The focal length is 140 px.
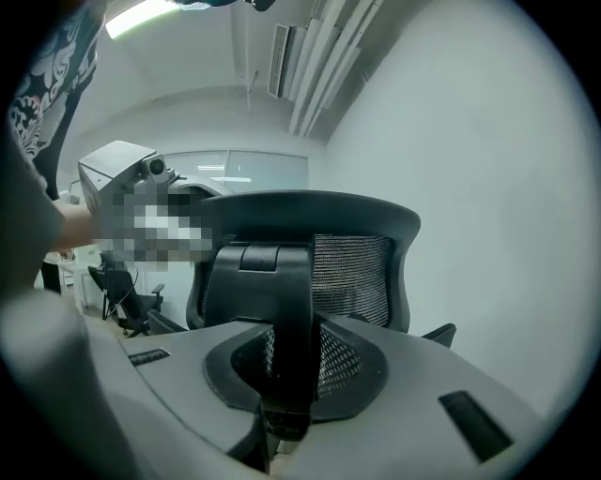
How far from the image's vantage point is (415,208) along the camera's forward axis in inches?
25.91

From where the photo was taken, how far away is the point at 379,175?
920 millimetres

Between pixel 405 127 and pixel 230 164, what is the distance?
1822 mm

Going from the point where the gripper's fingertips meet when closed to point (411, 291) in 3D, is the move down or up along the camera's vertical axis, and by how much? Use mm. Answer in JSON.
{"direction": "down", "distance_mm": 248}

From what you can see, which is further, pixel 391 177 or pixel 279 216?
pixel 391 177

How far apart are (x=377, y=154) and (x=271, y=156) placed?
1325 millimetres

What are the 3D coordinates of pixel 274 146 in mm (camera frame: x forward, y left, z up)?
(1702, 356, 1235)

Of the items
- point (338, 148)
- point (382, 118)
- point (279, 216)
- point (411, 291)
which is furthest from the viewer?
point (338, 148)

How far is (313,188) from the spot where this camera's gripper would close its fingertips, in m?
1.849

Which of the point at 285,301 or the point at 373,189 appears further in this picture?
the point at 373,189

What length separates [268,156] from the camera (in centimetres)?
168.7

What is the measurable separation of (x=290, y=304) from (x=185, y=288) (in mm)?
1961

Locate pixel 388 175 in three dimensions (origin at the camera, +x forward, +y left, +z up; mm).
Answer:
(840, -599, 430)

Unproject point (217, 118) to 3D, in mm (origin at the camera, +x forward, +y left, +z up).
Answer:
(1495, 1201, 1721)

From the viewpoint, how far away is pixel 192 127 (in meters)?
1.414

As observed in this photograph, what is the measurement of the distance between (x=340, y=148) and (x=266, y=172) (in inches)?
37.46

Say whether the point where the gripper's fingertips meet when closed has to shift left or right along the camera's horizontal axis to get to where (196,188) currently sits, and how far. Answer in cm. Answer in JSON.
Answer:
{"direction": "left", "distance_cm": 11.1}

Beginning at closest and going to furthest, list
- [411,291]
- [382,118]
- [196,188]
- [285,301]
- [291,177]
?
[285,301] → [196,188] → [411,291] → [382,118] → [291,177]

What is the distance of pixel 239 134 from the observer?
158.9cm

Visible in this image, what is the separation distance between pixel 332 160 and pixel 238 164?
3.956 ft

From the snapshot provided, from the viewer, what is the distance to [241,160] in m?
1.606

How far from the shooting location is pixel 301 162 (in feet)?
5.879

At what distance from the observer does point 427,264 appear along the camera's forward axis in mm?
578

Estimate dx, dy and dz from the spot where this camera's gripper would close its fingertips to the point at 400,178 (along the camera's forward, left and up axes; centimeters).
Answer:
(63.6, -62.7, 42.6)

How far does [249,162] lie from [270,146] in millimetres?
373

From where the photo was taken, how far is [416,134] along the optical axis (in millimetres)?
570

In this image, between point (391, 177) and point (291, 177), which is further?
point (291, 177)
